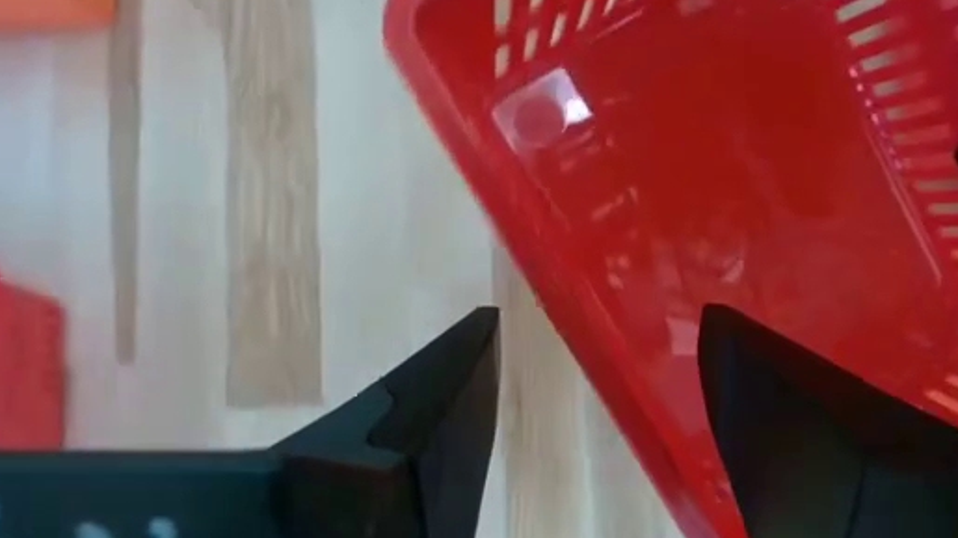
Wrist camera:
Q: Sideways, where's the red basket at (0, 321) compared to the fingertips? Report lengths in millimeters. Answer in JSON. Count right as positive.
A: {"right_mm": -238}
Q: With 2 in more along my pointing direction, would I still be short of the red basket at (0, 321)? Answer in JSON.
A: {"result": true}
